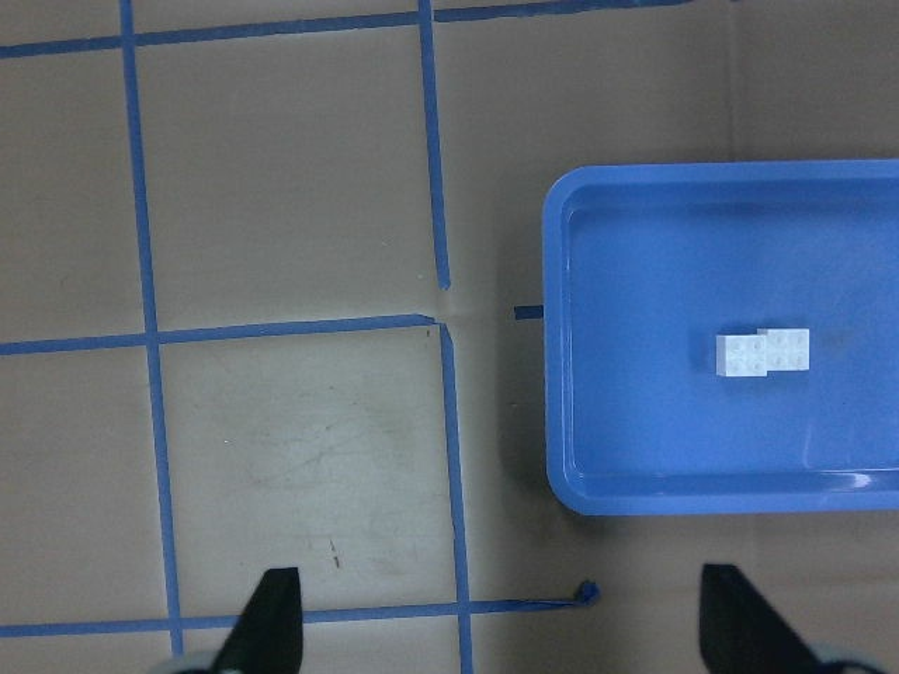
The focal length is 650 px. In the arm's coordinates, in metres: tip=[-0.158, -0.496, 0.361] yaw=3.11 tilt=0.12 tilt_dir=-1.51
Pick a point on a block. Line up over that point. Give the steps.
Block: pixel (740, 351)
Where the gripper would land: (477, 411)
Offset right in the image: about 0.204 m
Offset up in the image: about 0.045 m
Image right, in the arm's axes = (cos(yaw), sin(yaw)) = (cos(3.11), sin(3.11)) = (-1.000, 0.032)
Image up, in the arm's axes = (-sin(yaw), cos(yaw)) = (-0.032, -1.000)
Move = offset right * image right + offset up * image up = 0.204 * (-1.000, 0.032) + 0.045 * (-0.032, -1.000) = (-0.205, -0.038) m
Target = tip + move = (-0.158, -0.496) + (-0.205, -0.038) = (-0.363, -0.534) m
Length of the move = sqrt((-0.205)^2 + (-0.038)^2) = 0.208 m
Lined up before moving (within 0.02 m)? 0.208 >= 0.02, so no
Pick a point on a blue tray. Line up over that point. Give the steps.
Blue tray: pixel (666, 259)
Where the gripper would land: (477, 411)
Offset right in the image: about 0.153 m
Offset up in the image: about 0.120 m
Image right, in the arm's axes = (cos(yaw), sin(yaw)) = (cos(3.11), sin(3.11)) = (-1.000, 0.032)
Image up, in the arm's axes = (-sin(yaw), cos(yaw)) = (-0.032, -1.000)
Move = offset right * image right + offset up * image up = 0.153 * (-1.000, 0.032) + 0.120 * (-0.032, -1.000) = (-0.157, -0.115) m
Target = tip + move = (-0.158, -0.496) + (-0.157, -0.115) = (-0.315, -0.611) m
Length of the move = sqrt((-0.157)^2 + (-0.115)^2) = 0.195 m
Lined up before moving (within 0.02 m)? 0.195 >= 0.02, so no
